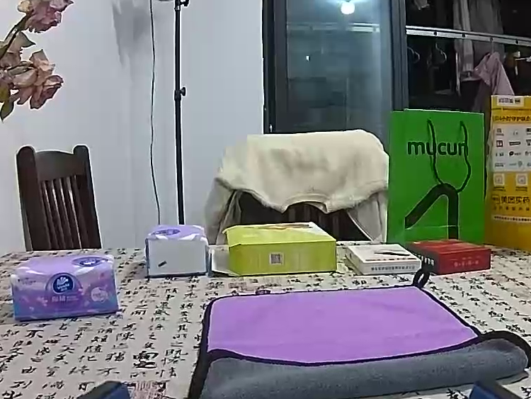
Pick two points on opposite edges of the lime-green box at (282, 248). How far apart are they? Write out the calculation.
True size ≈ 16.7 cm
Edges: (228, 251), (335, 246)
Apparent size = √((335 − 228)² + (251 − 246)²) = 107 px
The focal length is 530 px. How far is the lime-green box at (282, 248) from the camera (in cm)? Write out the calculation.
Distance = focal length × true size ÷ apparent size = 530 × 16.7 ÷ 107 = 82.7 cm
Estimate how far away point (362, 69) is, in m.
2.436
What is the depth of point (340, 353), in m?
0.494
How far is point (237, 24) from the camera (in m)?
2.187
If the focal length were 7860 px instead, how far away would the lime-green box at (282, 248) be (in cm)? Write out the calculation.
Distance = focal length × true size ÷ apparent size = 7860 × 16.7 ÷ 107 = 1226.7 cm
